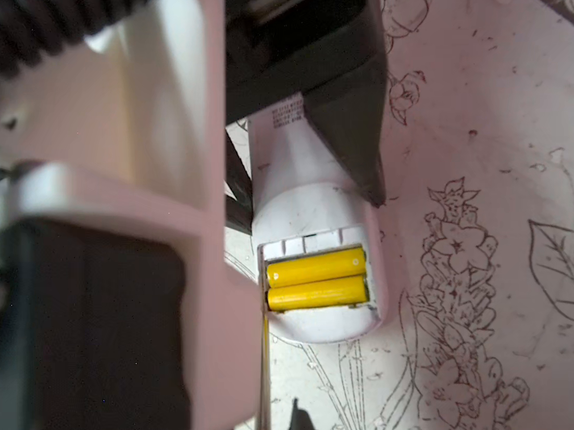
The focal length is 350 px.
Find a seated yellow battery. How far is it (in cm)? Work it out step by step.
Position in the image: (339, 263)
Opposite edges: (267, 275), (365, 260)
Apparent size = sqrt((365 - 267)^2 + (275 - 260)^2) = 99 px
Physical size ≈ 4.2 cm
Depth = focal length * physical size / apparent size = 350 * 4.2 / 99 = 14.8 cm
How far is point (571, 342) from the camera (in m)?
0.122
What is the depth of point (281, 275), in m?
0.154
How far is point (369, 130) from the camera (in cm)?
10.2
